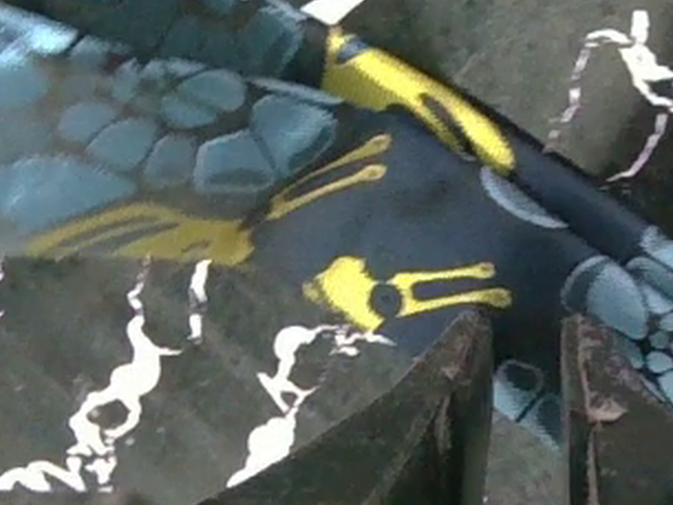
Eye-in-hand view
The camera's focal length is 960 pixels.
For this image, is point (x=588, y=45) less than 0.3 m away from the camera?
yep

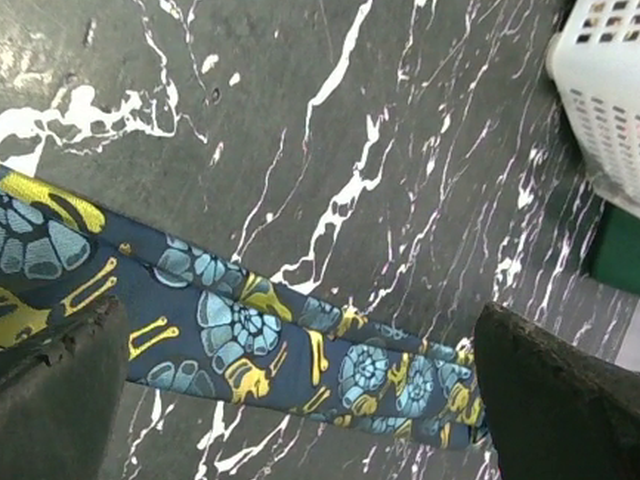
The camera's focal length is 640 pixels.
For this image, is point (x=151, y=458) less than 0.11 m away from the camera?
nope

